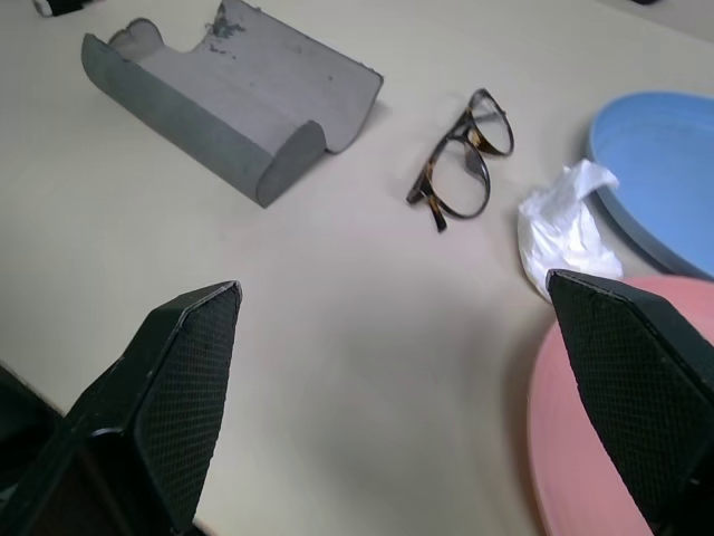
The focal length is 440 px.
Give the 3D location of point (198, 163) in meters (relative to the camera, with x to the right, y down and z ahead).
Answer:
(-0.094, -0.063, 0.268)

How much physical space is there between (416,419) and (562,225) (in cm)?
13.0

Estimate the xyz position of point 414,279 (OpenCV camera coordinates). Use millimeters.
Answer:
(34, 7, 240)

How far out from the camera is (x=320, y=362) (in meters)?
0.21

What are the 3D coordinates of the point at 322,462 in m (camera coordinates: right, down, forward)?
(-0.012, 0.082, 0.183)

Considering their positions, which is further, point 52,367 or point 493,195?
point 493,195

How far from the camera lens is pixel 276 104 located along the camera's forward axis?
0.31 meters

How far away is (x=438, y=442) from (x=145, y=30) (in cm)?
31.4

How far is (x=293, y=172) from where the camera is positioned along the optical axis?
0.26 m

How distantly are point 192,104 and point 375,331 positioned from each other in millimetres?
165

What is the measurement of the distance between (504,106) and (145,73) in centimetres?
25.8

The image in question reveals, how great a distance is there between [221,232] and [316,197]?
0.197 ft

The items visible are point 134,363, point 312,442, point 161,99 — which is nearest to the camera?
point 134,363

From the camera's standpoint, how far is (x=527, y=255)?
0.24m

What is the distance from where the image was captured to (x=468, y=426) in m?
0.20

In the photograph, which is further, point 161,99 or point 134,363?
point 161,99

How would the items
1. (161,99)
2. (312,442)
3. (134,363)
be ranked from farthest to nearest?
(161,99) → (312,442) → (134,363)

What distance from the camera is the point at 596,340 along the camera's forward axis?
82 millimetres

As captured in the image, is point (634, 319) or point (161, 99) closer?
point (634, 319)

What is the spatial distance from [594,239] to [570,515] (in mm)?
137

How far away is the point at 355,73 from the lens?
29.3 centimetres

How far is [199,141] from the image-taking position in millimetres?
254

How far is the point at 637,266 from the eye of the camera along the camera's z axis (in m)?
0.27
